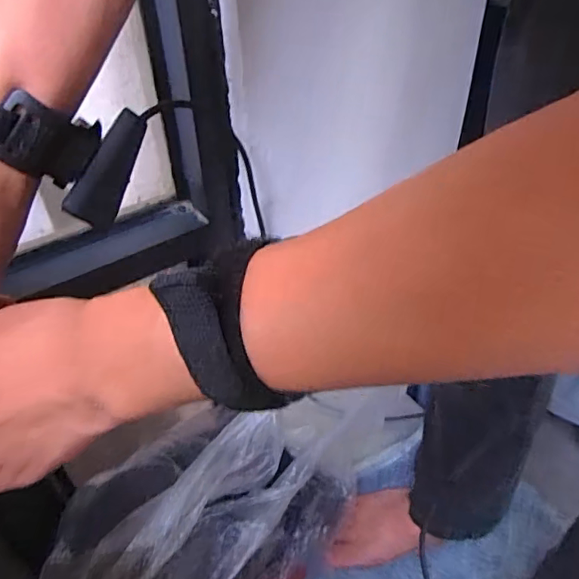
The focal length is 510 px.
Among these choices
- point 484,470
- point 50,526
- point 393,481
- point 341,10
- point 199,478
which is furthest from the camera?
point 393,481

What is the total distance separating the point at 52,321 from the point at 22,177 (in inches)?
3.36

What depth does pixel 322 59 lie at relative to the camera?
41.9cm

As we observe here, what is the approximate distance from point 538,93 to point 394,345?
25.1 cm

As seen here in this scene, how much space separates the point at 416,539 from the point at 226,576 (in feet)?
0.957

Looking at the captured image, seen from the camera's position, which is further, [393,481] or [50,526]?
[393,481]

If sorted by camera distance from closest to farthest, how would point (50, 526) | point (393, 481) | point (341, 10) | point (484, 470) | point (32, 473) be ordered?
point (32, 473) < point (341, 10) < point (50, 526) < point (484, 470) < point (393, 481)

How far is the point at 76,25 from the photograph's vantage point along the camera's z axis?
0.776 feet

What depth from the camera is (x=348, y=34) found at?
420 millimetres

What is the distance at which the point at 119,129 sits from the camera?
0.295 metres

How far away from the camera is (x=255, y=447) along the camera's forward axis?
498 mm

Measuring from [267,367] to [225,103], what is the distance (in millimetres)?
312

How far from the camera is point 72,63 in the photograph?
24.6cm

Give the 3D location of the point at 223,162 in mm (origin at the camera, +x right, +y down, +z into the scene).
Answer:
(-57, -110, 445)

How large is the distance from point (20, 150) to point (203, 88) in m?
0.184

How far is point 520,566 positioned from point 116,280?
2.022 ft

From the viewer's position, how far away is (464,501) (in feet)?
1.912

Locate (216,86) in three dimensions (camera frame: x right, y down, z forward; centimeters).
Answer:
(-5.7, -16.0, 40.4)

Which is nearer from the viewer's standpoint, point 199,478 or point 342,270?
point 342,270

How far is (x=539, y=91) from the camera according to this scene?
1.028ft

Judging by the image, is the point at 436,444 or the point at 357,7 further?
the point at 436,444

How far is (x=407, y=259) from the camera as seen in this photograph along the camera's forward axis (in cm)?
13.6

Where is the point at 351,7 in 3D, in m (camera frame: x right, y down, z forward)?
(0.049, -0.224, 0.409)
